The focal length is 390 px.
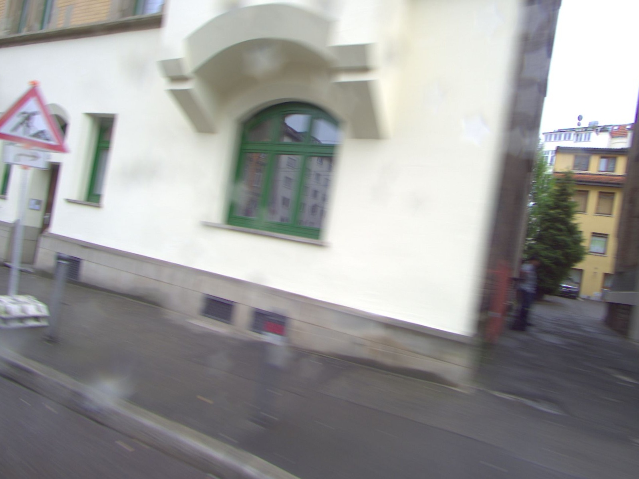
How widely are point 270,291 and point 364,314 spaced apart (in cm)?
147

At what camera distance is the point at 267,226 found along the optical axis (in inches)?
244

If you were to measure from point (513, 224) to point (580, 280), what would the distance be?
83.1ft

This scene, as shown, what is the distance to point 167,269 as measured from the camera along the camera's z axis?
261 inches

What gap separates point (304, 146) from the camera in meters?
6.06

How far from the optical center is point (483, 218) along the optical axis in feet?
14.4

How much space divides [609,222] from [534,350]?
27969 mm

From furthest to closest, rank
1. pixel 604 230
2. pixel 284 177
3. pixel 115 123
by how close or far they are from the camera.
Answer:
pixel 604 230 → pixel 115 123 → pixel 284 177

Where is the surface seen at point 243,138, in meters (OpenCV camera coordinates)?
(-1.25, -1.59, 6.63)

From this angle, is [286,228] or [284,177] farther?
[284,177]

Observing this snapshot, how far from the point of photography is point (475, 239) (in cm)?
441

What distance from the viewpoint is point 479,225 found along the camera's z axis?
14.5 feet

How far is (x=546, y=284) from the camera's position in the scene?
18521 millimetres

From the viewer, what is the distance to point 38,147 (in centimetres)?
512

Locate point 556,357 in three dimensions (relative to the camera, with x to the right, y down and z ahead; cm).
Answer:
(400, 192, 637)

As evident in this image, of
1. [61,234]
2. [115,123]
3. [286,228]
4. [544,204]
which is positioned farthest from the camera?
[544,204]

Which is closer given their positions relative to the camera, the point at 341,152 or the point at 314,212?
the point at 341,152

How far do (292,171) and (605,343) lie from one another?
7.93 m

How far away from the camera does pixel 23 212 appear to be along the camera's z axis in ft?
30.6

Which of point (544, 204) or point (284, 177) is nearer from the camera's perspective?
point (284, 177)

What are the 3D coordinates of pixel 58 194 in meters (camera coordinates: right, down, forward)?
(-5.37, -0.89, 8.54)

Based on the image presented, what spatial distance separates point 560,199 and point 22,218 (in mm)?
21359

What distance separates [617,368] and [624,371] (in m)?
0.11
